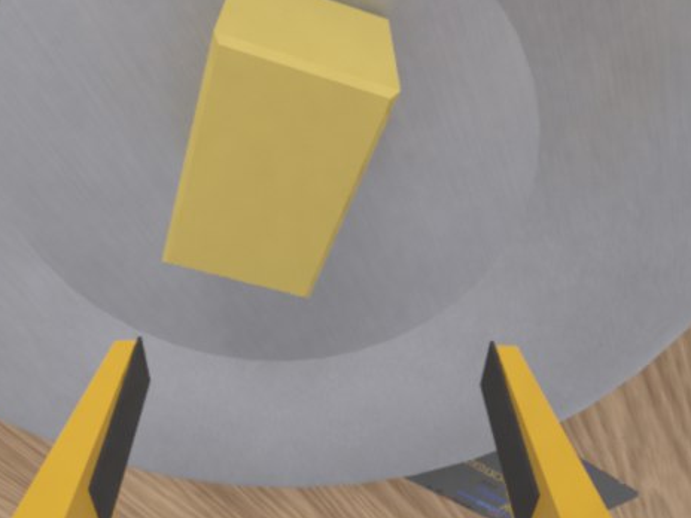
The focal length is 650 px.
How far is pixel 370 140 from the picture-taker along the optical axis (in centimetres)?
11.7

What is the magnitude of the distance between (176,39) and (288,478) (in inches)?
6.15

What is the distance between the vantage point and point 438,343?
0.20m

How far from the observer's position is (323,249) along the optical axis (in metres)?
0.13

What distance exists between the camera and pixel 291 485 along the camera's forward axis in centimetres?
23.3

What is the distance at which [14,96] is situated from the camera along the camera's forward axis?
150 mm

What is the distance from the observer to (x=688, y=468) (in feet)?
0.85

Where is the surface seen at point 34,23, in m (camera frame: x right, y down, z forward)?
(-0.068, -0.052, 0.139)

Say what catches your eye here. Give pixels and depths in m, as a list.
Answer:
- block (280, 134): 0.116 m
- plate (465, 226): 0.177 m

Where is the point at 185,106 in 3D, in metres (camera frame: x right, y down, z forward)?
(-0.038, -0.036, 0.152)

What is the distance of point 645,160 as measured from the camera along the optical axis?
6.12 inches

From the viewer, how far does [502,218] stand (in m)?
0.17

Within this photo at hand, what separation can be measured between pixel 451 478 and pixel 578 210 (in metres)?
0.14
